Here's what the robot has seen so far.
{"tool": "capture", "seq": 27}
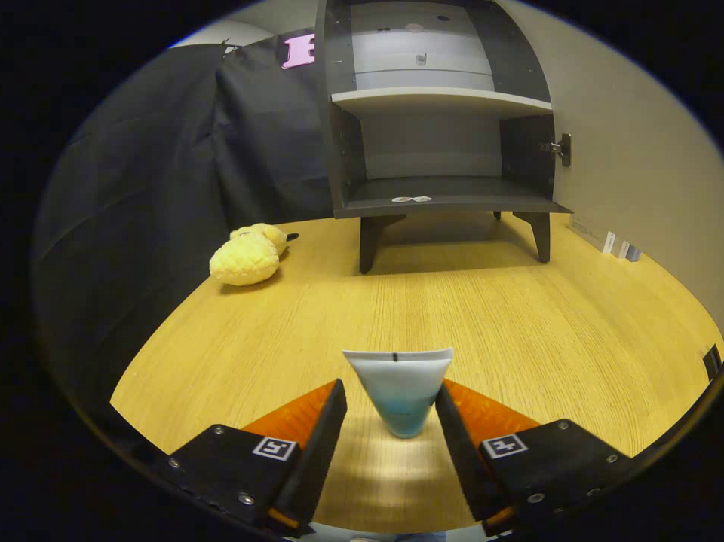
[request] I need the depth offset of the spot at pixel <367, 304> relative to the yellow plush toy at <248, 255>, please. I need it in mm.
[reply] -88 millimeters
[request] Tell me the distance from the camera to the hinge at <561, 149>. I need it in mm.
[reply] 220 millimeters
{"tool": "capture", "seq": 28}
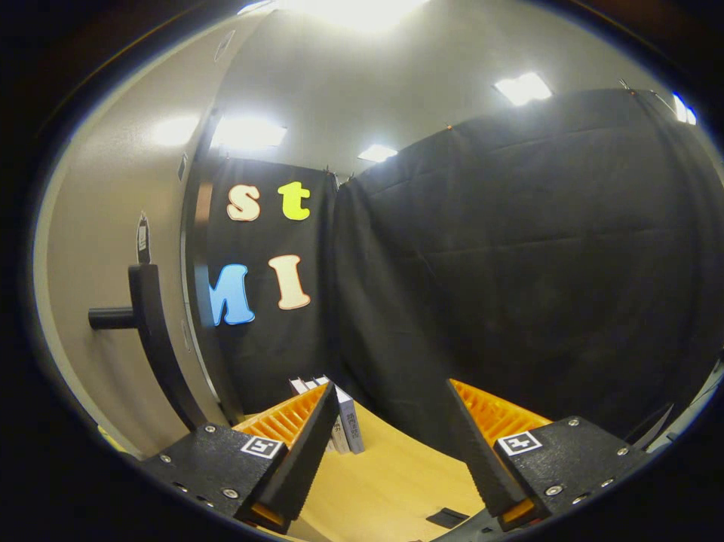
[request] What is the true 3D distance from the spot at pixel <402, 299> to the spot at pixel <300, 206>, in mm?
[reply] 945 millimeters
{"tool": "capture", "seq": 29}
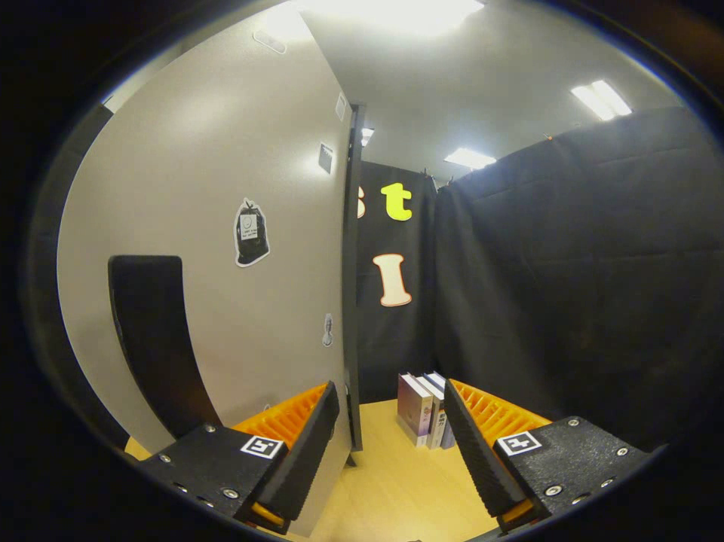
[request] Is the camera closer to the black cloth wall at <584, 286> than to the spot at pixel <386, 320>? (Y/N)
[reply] Y
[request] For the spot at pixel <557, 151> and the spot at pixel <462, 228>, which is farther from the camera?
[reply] the spot at pixel <462, 228>
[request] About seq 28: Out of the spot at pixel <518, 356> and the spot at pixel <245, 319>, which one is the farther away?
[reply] the spot at pixel <245, 319>
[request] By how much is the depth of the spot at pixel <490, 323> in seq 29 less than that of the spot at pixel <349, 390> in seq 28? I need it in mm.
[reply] 261 millimeters
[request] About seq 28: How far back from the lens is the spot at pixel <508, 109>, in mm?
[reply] 604 millimeters
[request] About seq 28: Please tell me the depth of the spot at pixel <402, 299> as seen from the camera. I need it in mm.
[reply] 1107 millimeters
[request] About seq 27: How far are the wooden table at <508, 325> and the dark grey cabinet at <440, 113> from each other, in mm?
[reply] 464 millimeters
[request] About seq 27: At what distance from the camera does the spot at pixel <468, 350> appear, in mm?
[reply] 219 millimeters
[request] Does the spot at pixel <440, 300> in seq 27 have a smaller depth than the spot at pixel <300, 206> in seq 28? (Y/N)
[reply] Y
